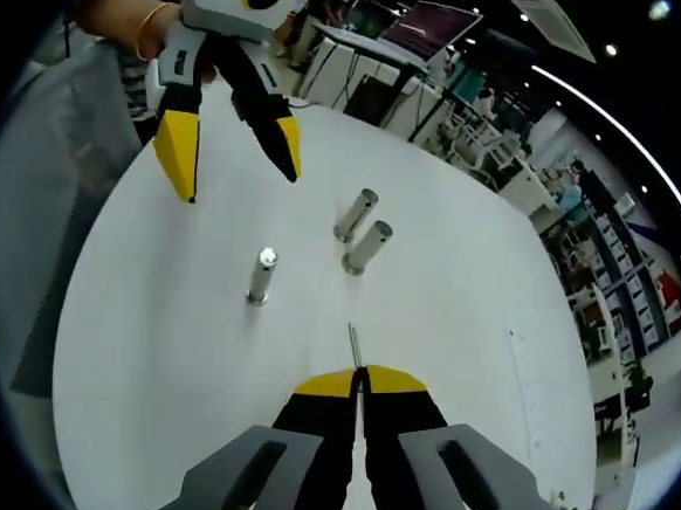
Q: Please compare the point at 542,111 and the point at 341,61 and say which is nearer to the camera.
A: the point at 341,61
Q: Check if the point at 384,191 is closer to camera than the point at 476,138. True or false?
A: true
Q: How far off is the point at 434,381 from whoever took this picture, in meters?
A: 0.23 m
Q: So which is further, the point at 193,183 or the point at 555,167?
A: the point at 555,167
Q: The point at 555,167 from the point at 434,381, distance, in meters?
A: 6.06 m
